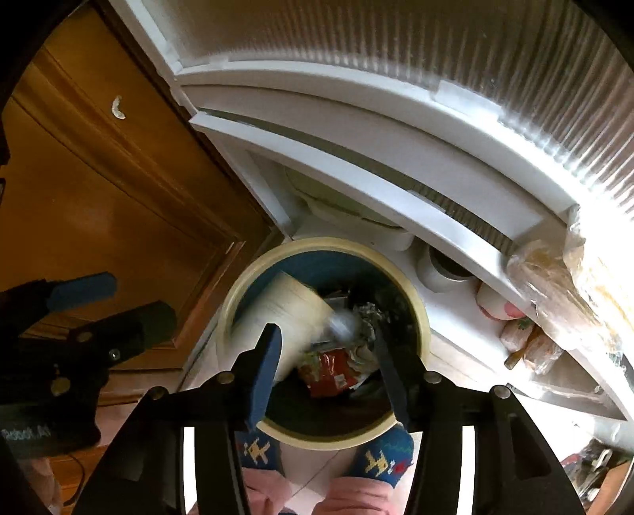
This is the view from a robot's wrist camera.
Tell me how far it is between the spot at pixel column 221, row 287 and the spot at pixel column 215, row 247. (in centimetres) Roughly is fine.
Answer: 8
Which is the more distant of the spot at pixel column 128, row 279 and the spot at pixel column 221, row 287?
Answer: spot at pixel column 221, row 287
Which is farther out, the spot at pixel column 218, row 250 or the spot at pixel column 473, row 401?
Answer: spot at pixel column 218, row 250
